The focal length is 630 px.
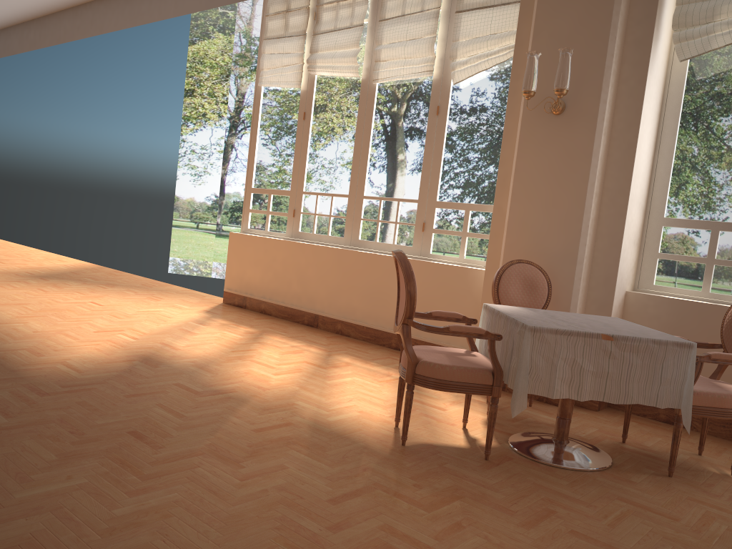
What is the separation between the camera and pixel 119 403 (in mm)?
3189

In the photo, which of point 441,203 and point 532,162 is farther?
point 441,203

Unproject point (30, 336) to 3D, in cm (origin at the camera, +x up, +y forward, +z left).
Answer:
(-38, 442, 234)

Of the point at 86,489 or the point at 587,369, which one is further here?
the point at 587,369

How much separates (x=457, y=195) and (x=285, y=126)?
2.33m

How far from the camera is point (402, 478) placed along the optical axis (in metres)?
2.64

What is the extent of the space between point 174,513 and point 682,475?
239 centimetres

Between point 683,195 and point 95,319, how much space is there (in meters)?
4.56

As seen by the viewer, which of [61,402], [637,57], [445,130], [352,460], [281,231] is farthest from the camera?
[281,231]

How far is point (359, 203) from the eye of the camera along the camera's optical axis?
5989mm

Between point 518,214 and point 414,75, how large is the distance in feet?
6.14

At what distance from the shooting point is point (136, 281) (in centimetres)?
815

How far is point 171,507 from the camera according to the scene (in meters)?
2.15

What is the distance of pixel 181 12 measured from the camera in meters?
8.17

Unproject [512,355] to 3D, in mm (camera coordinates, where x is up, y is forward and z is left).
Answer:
(-339, 2923, -678)

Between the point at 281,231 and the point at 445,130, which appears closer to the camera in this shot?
the point at 445,130

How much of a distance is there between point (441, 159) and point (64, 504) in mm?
4087

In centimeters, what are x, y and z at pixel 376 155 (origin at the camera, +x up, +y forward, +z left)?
(117, 587, -10)

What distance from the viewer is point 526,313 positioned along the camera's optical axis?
3.25 meters

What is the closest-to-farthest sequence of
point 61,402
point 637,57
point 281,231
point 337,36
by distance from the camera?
point 61,402 → point 637,57 → point 337,36 → point 281,231

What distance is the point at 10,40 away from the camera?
11.9 meters

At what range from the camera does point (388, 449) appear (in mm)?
2968

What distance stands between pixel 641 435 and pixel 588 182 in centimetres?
158
